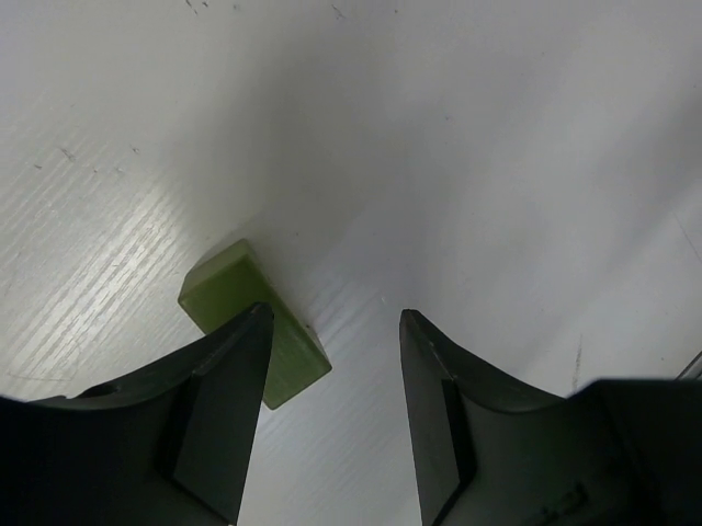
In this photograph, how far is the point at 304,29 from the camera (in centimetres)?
16.2

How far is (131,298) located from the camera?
17.3 centimetres

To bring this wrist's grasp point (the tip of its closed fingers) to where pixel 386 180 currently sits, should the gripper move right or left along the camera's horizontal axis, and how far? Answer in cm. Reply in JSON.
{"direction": "right", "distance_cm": 2.2}

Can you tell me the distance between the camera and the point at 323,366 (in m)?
0.171

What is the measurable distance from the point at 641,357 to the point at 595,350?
0.127ft

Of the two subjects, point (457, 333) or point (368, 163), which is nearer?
point (368, 163)

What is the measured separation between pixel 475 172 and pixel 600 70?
0.254 ft

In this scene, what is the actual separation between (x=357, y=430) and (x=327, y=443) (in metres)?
0.016

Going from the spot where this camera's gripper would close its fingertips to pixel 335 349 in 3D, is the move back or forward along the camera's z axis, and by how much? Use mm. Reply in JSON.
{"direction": "forward", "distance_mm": 54}

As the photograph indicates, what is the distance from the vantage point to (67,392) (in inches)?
6.96

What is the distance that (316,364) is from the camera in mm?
170

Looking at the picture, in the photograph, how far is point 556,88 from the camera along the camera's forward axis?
7.73 inches

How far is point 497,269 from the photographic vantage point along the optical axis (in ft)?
0.707

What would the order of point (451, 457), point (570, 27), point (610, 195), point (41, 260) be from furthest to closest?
1. point (610, 195)
2. point (570, 27)
3. point (41, 260)
4. point (451, 457)

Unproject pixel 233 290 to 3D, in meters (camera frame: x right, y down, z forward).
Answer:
(-0.042, 0.009, 0.153)

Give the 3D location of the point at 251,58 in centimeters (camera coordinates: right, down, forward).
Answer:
(-3.7, -7.8, 16.1)

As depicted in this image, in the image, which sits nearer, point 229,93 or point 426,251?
point 229,93

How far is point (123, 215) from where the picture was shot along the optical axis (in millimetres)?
164

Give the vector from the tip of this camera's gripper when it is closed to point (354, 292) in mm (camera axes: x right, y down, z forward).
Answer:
(8, -5, 49)

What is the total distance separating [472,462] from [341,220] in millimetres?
135

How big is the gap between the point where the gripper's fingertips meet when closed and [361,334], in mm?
59

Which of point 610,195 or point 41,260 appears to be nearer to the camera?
point 41,260

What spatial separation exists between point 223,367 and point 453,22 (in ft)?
0.535

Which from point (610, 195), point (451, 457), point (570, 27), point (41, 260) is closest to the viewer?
point (451, 457)

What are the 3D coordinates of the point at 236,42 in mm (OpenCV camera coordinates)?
(-42, -83, 158)

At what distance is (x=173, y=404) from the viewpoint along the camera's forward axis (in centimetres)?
7.1

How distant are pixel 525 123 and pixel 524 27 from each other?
0.040 meters
